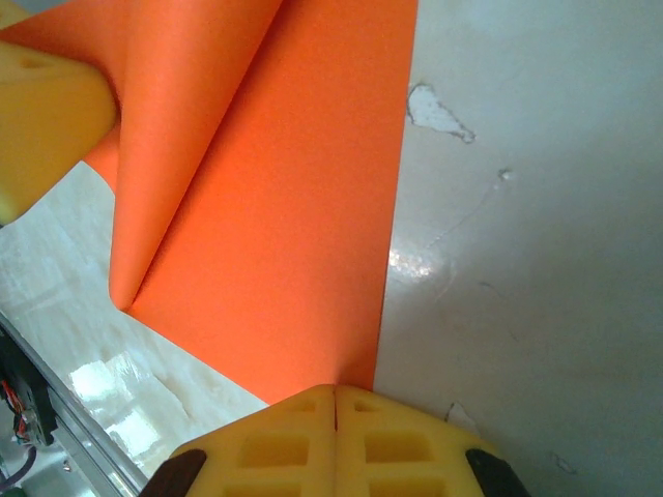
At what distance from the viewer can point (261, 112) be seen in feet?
0.26

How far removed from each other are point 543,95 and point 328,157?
1.41 inches

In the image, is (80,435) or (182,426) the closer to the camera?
(182,426)

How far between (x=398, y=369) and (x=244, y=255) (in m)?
0.04

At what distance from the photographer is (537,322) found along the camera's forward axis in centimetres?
6.0

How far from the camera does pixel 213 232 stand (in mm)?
103

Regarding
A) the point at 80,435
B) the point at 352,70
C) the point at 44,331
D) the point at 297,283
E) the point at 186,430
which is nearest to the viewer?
the point at 352,70

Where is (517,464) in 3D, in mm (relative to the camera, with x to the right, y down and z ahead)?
(32, 36, 69)

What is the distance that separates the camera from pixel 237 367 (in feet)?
0.38

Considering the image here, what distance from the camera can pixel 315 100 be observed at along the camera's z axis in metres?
0.07

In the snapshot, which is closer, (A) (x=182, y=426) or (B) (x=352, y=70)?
(B) (x=352, y=70)

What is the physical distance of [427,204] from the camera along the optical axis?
66mm

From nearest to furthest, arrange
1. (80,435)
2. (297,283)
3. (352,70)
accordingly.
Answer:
(352,70) < (297,283) < (80,435)

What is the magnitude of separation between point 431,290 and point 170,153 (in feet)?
0.19

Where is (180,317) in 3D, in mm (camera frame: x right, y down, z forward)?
(-48, 20, 128)

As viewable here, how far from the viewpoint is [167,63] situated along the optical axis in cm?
6.7

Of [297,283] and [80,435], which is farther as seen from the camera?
[80,435]

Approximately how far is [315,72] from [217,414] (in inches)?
4.44

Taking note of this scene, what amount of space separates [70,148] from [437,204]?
88 millimetres

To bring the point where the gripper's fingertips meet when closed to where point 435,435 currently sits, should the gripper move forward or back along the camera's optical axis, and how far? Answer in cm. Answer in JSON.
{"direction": "back", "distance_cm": 2.5}

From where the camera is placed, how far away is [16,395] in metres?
0.34

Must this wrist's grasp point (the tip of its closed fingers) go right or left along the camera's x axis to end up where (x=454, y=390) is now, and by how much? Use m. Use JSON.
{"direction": "right", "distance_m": 0.021}

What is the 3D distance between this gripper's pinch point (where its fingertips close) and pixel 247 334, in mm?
31

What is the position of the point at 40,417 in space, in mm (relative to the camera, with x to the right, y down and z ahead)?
(-222, 126, 308)

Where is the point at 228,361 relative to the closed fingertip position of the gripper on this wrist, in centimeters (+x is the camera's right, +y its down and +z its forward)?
(-3.1, -0.4, 2.5)

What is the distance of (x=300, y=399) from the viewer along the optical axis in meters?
0.08

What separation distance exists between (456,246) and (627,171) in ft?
0.08
